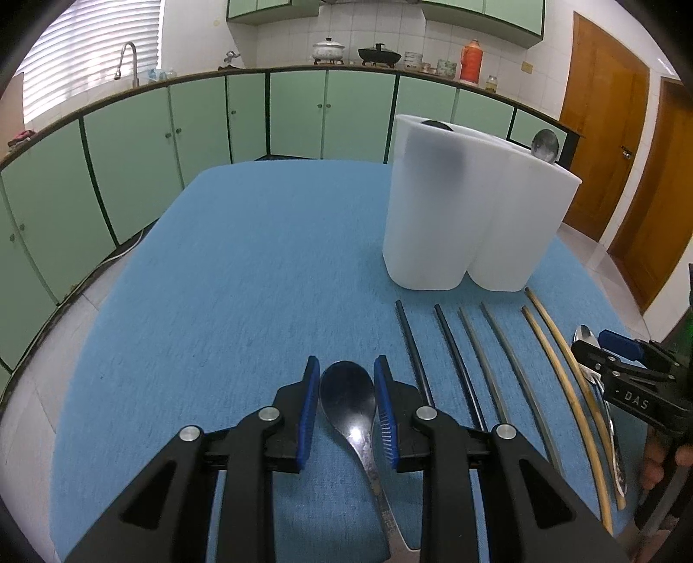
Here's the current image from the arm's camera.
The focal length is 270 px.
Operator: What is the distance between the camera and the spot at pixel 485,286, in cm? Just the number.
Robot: 21.3
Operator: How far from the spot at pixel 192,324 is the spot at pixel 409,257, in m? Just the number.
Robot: 0.161
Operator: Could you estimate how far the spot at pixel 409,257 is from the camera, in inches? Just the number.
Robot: 7.4
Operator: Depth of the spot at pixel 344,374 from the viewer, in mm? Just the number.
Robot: 124
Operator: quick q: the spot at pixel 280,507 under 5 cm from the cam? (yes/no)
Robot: No.
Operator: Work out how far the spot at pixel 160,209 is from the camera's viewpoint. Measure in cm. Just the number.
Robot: 108.9
